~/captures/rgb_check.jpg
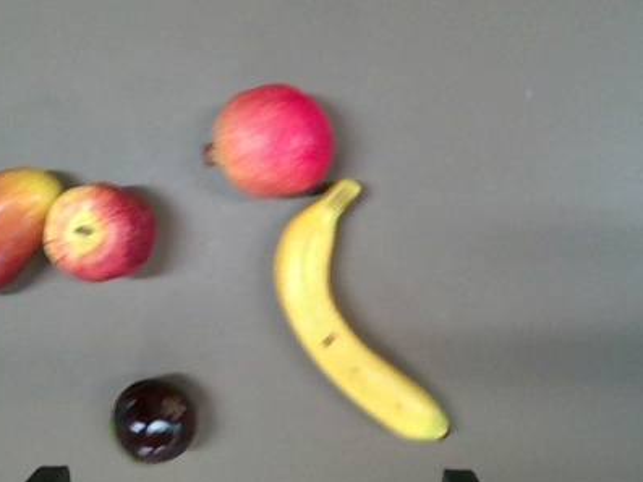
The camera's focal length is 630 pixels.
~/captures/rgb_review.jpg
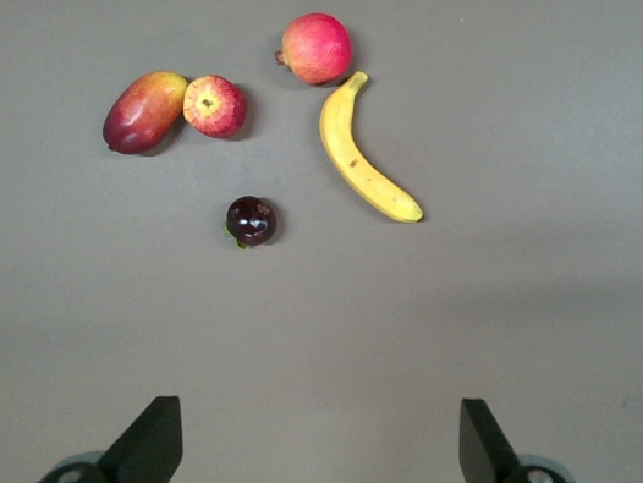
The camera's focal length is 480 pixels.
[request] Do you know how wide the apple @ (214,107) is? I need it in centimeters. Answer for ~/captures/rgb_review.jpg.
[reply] 6.9
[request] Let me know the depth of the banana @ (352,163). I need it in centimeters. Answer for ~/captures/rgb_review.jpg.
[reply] 55.8
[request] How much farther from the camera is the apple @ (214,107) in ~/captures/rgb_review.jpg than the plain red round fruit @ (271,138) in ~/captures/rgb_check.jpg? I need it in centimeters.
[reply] 14.5
